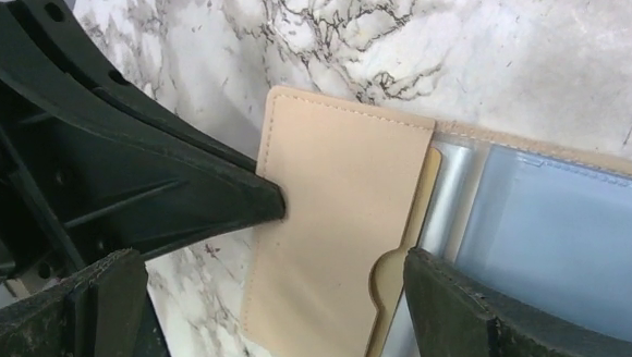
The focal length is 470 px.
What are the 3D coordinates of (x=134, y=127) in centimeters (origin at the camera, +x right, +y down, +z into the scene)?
(-6.3, -1.8, 16.2)

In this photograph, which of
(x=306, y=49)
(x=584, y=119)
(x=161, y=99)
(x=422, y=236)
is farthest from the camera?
(x=161, y=99)

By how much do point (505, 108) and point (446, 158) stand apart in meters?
0.022

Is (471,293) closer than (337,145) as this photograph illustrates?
Yes

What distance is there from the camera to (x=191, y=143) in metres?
0.173

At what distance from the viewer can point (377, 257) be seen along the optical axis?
15.6 cm

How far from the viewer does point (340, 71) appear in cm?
18.8

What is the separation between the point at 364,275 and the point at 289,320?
0.140 ft

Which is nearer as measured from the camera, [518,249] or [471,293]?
[471,293]

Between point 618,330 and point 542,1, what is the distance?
8.7cm

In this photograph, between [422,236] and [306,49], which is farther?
[306,49]

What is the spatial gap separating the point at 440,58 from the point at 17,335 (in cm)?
13.7

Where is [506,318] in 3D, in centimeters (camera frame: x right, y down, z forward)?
(3.5, 2.6, 8.8)

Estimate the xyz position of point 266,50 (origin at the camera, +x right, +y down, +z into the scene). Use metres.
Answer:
(-0.024, -0.060, 0.225)

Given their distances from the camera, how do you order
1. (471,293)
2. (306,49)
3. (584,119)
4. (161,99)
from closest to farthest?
1. (471,293)
2. (584,119)
3. (306,49)
4. (161,99)

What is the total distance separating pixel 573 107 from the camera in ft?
0.412

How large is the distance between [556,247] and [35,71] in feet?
0.546

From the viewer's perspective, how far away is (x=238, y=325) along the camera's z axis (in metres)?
0.224

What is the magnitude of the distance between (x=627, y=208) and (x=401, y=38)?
89 mm

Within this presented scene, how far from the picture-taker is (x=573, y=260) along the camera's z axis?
12.2 centimetres

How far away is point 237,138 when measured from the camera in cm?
23.8

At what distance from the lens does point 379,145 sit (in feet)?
0.507

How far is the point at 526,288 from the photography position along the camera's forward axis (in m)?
0.129
